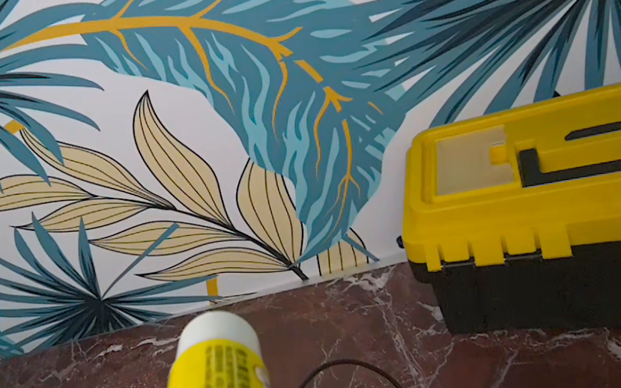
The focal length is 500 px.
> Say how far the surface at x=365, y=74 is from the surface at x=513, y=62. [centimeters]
Around 16.4 cm, point to point.
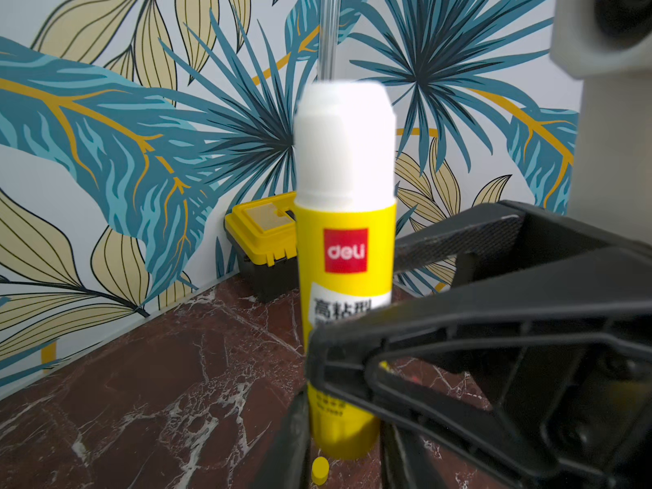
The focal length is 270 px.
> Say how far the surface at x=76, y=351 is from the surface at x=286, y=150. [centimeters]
Around 59.6 cm, point to point.
